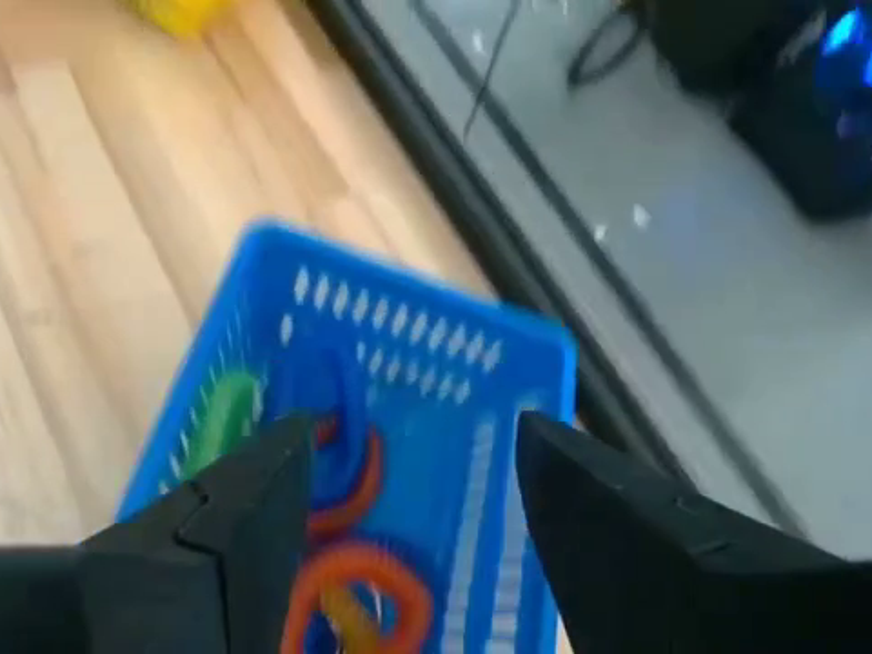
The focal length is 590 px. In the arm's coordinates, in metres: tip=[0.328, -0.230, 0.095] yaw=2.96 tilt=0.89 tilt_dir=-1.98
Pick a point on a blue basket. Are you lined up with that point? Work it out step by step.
Blue basket: at (467, 362)
Where the gripper would land if it went straight down: (320, 529)
Gap right in the image: about 0.044 m
Gap up in the image: about 0.053 m
Image right, in the arm's axes = (cos(yaw), sin(yaw)) = (cos(2.96), sin(2.96)) = (-0.984, 0.181)
Image up, in the arm's axes = (-sin(yaw), cos(yaw)) = (-0.181, -0.984)
Move = gap right * image right + gap up * image up = 0.044 * (-0.984, 0.181) + 0.053 * (-0.181, -0.984) = (-0.053, -0.044) m
Goal = tip + move = (0.328, -0.230) + (-0.053, -0.044) = (0.275, -0.274) m
Length of the move = sqrt((-0.053)^2 + (-0.044)^2) = 0.069 m
Lined up (within 0.02 m)? 0.069 >= 0.02, so no
